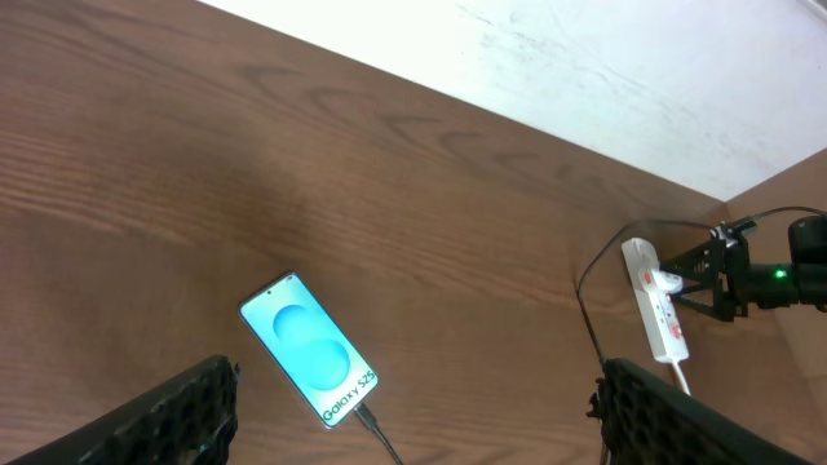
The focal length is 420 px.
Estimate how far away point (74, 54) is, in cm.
44.0
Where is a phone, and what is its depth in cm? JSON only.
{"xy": [334, 379], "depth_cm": 40.5}
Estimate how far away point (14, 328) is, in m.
0.323
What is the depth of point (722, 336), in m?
0.754
